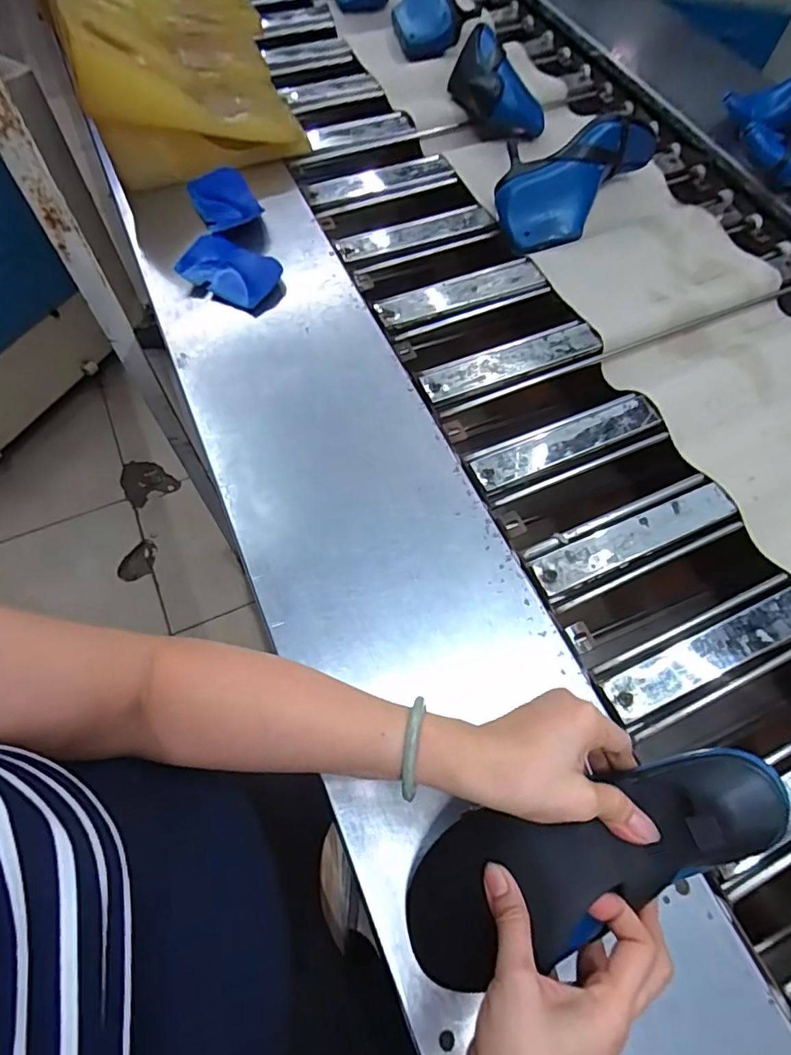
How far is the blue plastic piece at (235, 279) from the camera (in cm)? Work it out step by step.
Endpoints: (183, 253), (276, 292)
Actual span ≈ 12.4 cm
Apparent span = sqrt((276 - 183)^2 + (292 - 253)^2) = 101 px
Focal length ≈ 530 px
Depth = focal length * actual span / apparent span = 530 * 12.4 / 101 = 65.1 cm
